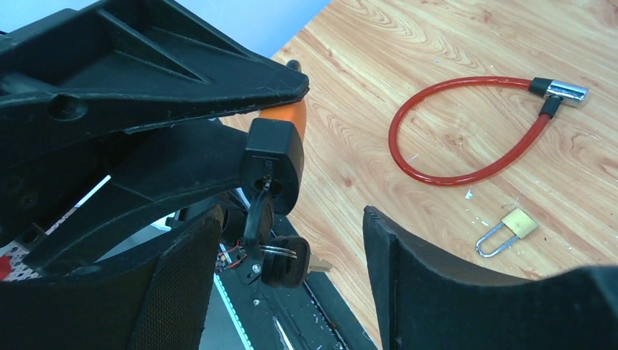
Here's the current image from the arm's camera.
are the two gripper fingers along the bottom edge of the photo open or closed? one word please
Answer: open
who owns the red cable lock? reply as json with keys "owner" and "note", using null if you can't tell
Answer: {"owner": null, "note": "can't tell who owns it from a photo"}
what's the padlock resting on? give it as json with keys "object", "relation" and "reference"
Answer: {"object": "padlock", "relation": "on", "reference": "wood-grain surface"}
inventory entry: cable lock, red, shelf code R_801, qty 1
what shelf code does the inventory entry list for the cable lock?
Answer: the shelf code listed is R_801.
I'd like to know which is nearer the camera: the spot at (256, 215) or the small brass padlock at (510, 227).
Answer: the spot at (256, 215)
Measure the straight-line distance from the wooden table at (437, 58) to the spot at (256, 215). No need to be exact.
Answer: 502 mm
